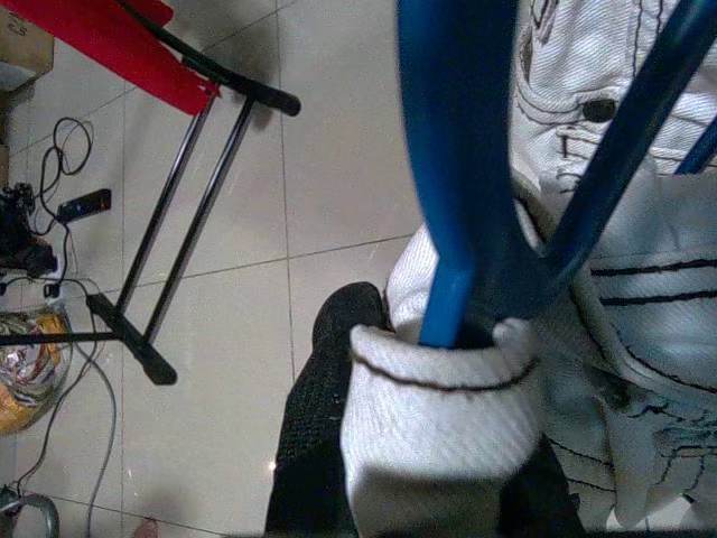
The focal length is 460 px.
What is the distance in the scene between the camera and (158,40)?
2.678 feet

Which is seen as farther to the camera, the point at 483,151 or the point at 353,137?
the point at 353,137

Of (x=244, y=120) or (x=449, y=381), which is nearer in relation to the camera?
(x=449, y=381)

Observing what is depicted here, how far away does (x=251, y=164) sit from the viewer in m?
0.962

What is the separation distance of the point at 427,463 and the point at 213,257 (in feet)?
3.247

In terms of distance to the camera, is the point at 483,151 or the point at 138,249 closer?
the point at 483,151

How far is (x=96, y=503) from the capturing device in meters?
1.112

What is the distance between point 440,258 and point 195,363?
3.335 ft

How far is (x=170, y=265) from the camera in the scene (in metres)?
1.053

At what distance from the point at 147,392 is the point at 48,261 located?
507mm

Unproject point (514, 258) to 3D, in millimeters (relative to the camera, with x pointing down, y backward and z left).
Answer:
(-2, -67, -23)

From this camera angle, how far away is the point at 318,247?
869 mm

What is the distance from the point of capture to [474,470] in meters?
0.060

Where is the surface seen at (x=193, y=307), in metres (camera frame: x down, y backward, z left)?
(0.082, -1.004, 0.374)

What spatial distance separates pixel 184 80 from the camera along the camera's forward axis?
2.537ft

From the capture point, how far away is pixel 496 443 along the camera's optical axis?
0.061 m

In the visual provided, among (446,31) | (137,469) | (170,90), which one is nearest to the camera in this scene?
(446,31)

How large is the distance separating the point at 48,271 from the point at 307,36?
3.104ft

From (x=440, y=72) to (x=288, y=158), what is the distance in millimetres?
907

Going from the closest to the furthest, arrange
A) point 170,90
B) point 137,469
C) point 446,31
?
point 446,31 < point 170,90 < point 137,469

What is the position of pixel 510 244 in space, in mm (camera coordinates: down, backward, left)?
(-4, -65, -21)

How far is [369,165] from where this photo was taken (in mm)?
834

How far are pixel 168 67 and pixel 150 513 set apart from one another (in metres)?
0.934
